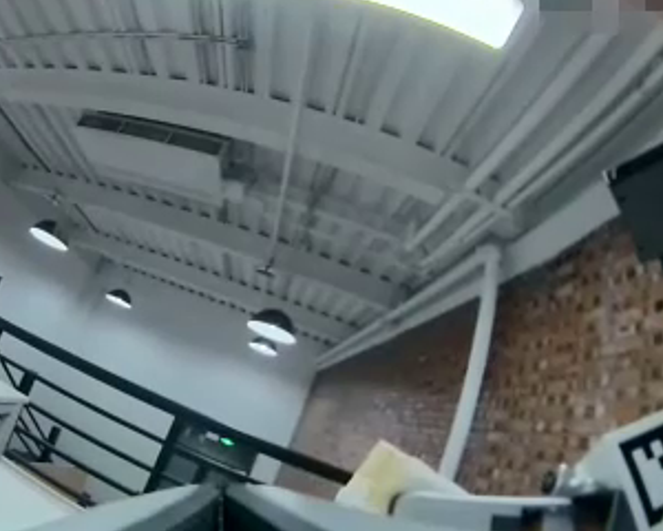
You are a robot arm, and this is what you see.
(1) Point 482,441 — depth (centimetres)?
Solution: 149.2 centimetres.
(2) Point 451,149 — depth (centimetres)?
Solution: 210.2 centimetres.
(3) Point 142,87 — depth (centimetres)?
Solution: 189.1 centimetres.
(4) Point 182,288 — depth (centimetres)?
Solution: 442.6 centimetres.
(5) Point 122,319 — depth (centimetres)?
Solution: 398.5 centimetres.
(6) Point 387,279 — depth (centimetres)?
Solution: 373.4 centimetres.
